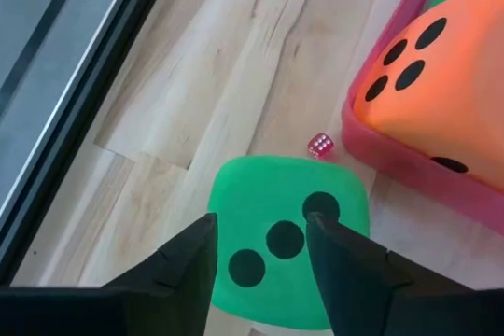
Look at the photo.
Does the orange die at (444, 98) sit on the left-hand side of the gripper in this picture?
no
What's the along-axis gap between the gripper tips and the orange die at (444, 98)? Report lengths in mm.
36 millimetres or so.
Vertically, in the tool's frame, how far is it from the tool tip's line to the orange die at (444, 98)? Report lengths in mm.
Moving 40 millimetres up aligns it.
